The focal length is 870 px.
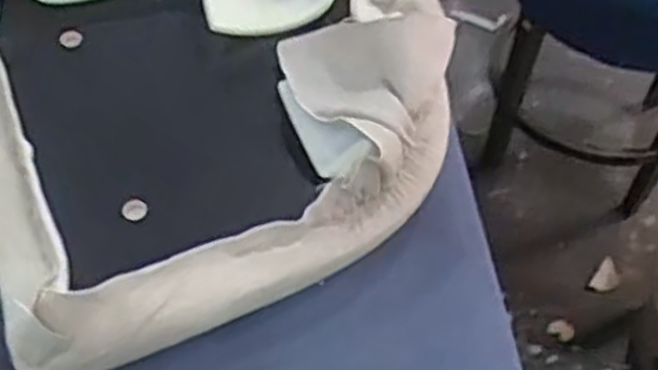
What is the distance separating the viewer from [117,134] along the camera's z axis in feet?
2.744

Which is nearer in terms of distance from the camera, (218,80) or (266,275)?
(266,275)

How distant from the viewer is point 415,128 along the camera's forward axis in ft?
2.732

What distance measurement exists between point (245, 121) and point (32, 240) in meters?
0.224

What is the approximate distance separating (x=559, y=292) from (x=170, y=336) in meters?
1.057

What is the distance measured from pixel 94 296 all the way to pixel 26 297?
64 mm

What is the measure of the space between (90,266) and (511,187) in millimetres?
1162

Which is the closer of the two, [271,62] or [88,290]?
[88,290]

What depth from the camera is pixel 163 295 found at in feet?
2.359

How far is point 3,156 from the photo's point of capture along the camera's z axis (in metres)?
0.814

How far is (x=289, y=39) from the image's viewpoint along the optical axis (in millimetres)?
863

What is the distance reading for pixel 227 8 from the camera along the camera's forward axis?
0.891 metres

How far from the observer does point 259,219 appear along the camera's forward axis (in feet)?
2.640

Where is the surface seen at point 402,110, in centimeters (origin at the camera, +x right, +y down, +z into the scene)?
(7.0, -7.1, 82.7)

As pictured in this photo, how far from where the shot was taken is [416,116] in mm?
831

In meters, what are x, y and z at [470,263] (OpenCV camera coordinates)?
(0.131, 0.073, 0.808)

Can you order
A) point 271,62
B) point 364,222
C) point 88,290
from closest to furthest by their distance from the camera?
point 88,290
point 364,222
point 271,62

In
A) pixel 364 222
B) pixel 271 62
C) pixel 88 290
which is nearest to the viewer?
pixel 88 290

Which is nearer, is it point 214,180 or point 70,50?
point 214,180

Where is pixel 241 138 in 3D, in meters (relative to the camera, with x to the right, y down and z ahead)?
(-0.084, -0.045, 0.845)

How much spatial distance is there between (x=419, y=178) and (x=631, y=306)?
0.964 m

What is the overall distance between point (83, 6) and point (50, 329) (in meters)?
0.402

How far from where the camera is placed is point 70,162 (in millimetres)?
810
